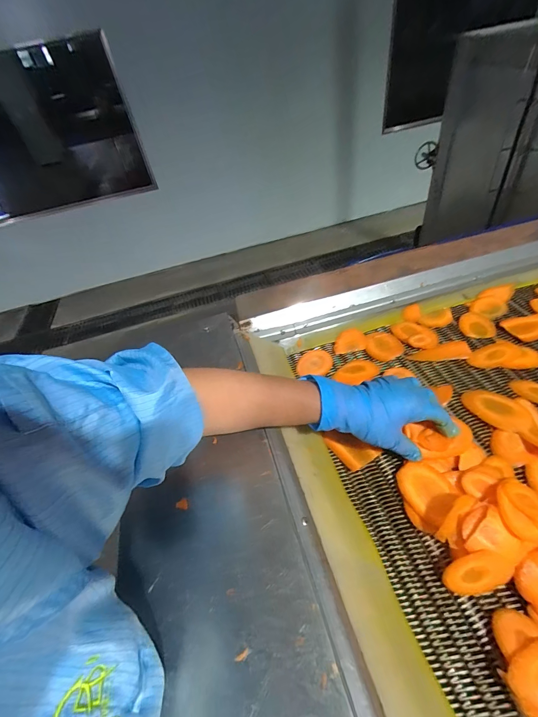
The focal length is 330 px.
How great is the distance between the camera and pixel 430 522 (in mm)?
351

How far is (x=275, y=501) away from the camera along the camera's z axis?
0.350 metres

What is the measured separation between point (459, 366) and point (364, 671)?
0.388 m

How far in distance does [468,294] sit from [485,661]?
52.0cm

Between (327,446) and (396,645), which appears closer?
(396,645)

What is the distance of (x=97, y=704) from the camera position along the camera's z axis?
18.7cm

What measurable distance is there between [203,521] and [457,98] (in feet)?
4.395

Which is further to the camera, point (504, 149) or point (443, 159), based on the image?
point (443, 159)

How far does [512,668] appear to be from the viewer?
26.5cm

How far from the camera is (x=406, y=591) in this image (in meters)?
0.338

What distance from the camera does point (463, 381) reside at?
473 millimetres

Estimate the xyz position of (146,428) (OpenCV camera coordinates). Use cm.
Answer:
(-9.5, 5.4, 25.8)

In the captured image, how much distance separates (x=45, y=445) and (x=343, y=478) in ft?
1.079

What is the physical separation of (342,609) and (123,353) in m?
0.297

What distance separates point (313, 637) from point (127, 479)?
199 millimetres

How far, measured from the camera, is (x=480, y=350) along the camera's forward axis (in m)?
0.499

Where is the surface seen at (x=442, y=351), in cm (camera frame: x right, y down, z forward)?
(26.9, -1.1, 51.0)

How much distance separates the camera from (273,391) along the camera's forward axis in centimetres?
35.4

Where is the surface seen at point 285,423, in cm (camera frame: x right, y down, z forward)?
(1.9, 7.2, 36.6)

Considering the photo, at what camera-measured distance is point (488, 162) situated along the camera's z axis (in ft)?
3.558

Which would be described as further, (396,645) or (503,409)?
(503,409)

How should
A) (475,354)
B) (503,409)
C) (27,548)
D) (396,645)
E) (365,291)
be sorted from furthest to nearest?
1. (365,291)
2. (475,354)
3. (503,409)
4. (396,645)
5. (27,548)

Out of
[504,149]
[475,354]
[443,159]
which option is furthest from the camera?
[443,159]
